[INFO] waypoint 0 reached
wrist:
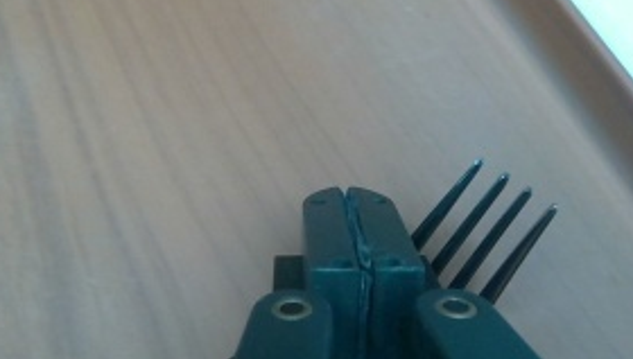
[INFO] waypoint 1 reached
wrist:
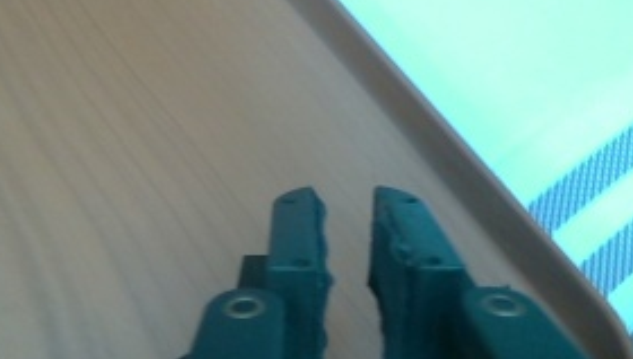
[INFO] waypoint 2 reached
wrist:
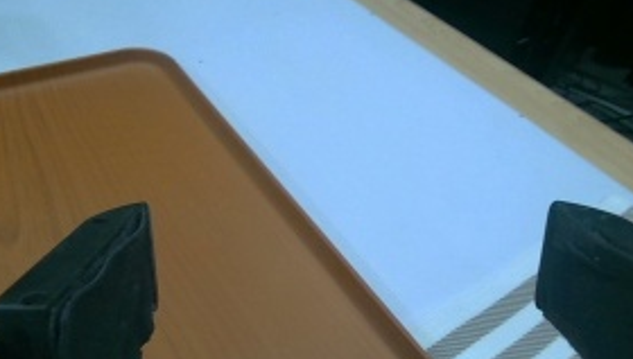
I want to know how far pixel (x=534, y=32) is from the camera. approx. 1539 millimeters
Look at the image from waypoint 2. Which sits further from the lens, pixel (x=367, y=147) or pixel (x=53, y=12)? pixel (x=53, y=12)
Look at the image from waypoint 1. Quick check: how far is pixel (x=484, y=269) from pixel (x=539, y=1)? approx. 105 millimeters
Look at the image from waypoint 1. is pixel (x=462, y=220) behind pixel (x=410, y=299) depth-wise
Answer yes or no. yes
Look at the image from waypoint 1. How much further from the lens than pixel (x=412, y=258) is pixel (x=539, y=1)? approx. 105 millimeters
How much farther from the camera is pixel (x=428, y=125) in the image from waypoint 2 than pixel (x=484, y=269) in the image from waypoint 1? 257 millimeters
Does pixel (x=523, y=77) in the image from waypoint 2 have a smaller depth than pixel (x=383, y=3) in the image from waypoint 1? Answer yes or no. no
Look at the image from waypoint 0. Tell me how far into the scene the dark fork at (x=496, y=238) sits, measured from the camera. approx. 117 millimeters
